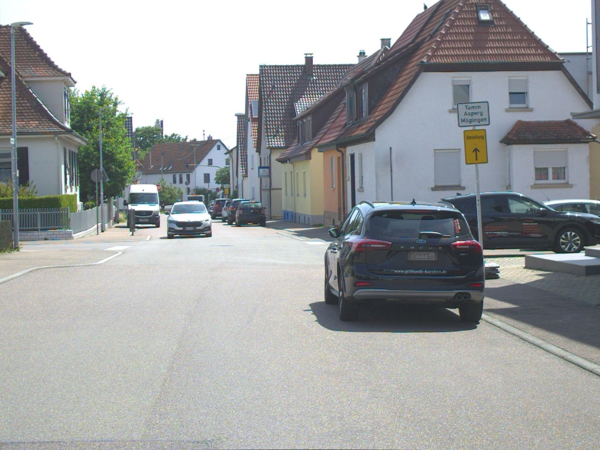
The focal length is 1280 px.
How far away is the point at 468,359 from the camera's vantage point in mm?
12528

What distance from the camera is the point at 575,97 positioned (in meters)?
47.3

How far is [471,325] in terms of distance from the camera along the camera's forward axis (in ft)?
52.5

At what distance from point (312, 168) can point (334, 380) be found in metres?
60.6

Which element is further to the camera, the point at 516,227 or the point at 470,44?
the point at 470,44

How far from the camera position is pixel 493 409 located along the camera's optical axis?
949cm

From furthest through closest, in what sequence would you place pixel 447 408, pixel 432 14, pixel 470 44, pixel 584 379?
pixel 432 14 → pixel 470 44 → pixel 584 379 → pixel 447 408

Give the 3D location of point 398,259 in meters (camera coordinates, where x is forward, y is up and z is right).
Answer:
(15.32, -0.41, 1.17)

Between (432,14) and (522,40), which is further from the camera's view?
(432,14)

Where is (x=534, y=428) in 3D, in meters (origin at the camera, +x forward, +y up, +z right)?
(8.75, -1.38, 1.59)

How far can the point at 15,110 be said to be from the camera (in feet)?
180

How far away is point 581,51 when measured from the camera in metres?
51.6

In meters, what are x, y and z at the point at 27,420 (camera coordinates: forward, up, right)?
(9.06, -1.37, -1.92)

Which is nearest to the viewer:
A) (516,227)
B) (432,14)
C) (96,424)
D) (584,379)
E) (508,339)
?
(96,424)

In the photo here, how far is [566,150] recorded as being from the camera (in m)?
46.7

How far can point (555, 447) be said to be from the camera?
8.09 m

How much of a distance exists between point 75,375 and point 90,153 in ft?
178

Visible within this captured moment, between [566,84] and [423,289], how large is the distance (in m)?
33.6

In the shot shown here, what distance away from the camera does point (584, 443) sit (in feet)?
26.8

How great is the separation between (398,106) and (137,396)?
38.8 meters

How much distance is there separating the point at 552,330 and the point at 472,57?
3290 cm

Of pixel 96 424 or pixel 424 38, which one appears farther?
pixel 424 38

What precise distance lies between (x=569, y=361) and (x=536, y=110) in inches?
1400
